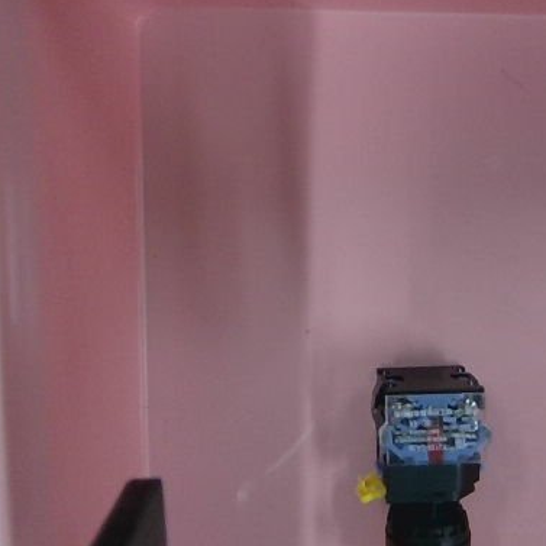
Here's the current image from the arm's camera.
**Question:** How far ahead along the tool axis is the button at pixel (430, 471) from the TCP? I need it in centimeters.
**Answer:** 5.1

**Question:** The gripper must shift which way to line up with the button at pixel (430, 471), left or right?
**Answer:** right

